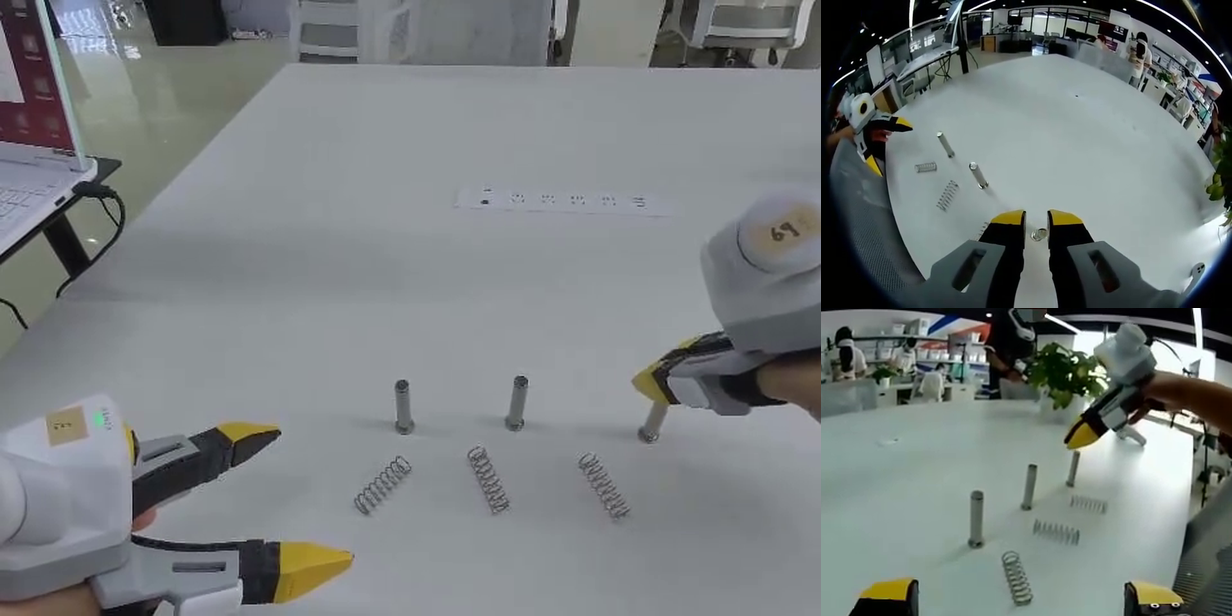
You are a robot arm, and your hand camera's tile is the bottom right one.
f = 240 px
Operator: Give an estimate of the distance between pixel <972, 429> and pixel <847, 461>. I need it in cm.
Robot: 38.6 centimeters.
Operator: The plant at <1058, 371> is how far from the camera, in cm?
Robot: 84.1 centimeters.
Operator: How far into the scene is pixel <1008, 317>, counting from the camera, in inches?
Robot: 58.0 inches.
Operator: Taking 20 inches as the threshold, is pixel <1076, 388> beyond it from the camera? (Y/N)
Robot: Y.
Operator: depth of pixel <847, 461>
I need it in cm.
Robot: 36.9 centimeters.
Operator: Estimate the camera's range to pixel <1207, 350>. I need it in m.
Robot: 3.629 meters.
